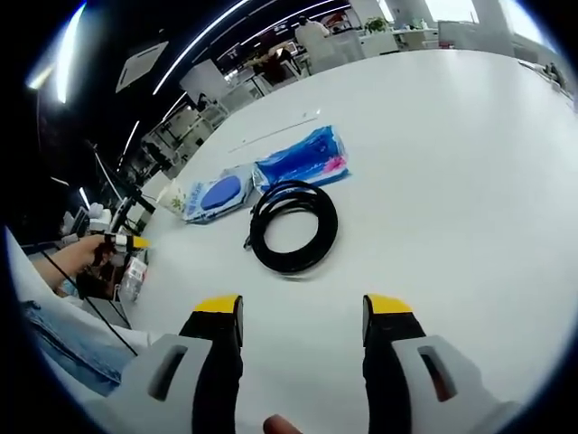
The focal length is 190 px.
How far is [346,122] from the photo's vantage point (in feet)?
1.011

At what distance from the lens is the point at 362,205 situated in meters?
0.189

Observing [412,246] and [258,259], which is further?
[258,259]

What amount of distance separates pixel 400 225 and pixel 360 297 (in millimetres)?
72

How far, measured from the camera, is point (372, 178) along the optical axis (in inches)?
8.00

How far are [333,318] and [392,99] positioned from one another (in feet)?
1.244

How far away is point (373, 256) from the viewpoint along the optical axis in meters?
0.151

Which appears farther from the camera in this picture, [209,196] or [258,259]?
[209,196]

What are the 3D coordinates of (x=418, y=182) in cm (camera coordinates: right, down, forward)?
(12.6, -3.1, 16.9)

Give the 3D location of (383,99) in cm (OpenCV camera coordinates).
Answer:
(17.0, -22.3, 30.5)

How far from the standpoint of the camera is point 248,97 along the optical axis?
2444 mm

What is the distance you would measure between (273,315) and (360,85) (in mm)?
531

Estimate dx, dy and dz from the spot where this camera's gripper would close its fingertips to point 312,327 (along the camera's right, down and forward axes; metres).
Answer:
(0.000, 0.040, 0.009)

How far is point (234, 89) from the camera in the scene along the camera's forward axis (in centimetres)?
242.5

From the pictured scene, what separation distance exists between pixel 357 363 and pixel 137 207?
7.839 ft

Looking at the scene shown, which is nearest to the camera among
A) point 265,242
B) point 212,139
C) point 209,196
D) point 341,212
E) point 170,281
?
point 341,212

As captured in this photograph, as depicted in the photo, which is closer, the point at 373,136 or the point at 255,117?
the point at 373,136

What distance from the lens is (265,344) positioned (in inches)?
5.60

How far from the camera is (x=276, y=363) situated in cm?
12.6

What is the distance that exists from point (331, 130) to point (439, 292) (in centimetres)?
21.9

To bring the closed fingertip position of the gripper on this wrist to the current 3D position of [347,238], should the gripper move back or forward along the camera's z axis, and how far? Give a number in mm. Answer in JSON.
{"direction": "forward", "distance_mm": 47}

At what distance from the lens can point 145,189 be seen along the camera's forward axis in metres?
1.660

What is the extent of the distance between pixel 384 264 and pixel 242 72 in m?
3.842

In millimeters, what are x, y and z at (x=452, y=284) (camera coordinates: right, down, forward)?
(116, 54, 100)

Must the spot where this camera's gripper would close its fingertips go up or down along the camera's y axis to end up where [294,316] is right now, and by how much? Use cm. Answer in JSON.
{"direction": "down", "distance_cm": 3.7}

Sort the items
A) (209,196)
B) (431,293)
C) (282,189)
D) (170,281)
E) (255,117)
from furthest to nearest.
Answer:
(255,117) → (209,196) → (170,281) → (282,189) → (431,293)

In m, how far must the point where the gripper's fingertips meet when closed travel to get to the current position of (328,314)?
0.033
